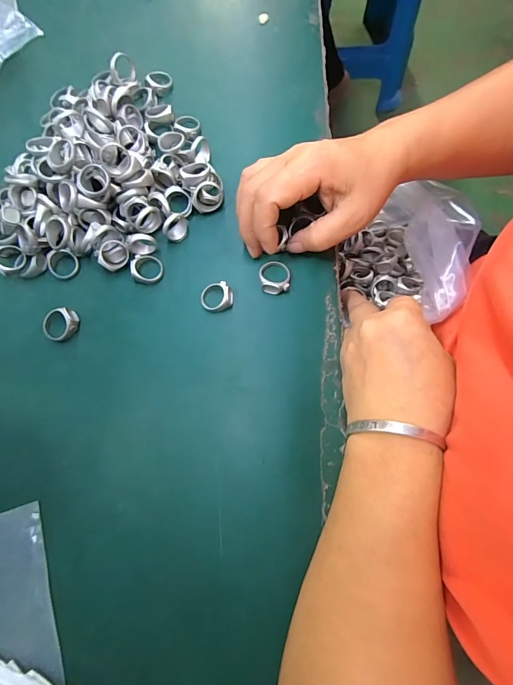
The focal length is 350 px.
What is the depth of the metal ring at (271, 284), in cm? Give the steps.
Endpoints: (274, 261), (274, 295)
Actual span ≈ 2.7 cm
Apparent span = 295 - 261 = 34 px
Depth = focal length × actual span / apparent span = 350 × 2.7 / 34 = 27.8 cm
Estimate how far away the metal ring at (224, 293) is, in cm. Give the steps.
Endpoints: (200, 297), (233, 297)
Actual span ≈ 2.6 cm
Apparent span = 233 - 200 = 33 px
Depth = focal length × actual span / apparent span = 350 × 2.6 / 33 = 27.6 cm
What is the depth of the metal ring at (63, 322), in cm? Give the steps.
Endpoints: (42, 324), (80, 324)
Actual span ≈ 2.9 cm
Apparent span = 80 - 42 = 38 px
Depth = focal length × actual span / apparent span = 350 × 2.9 / 38 = 26.7 cm
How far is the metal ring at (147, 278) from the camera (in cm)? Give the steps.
Endpoints: (129, 269), (163, 269)
Actual span ≈ 2.7 cm
Apparent span = 163 - 129 = 34 px
Depth = focal length × actual span / apparent span = 350 × 2.7 / 34 = 27.8 cm
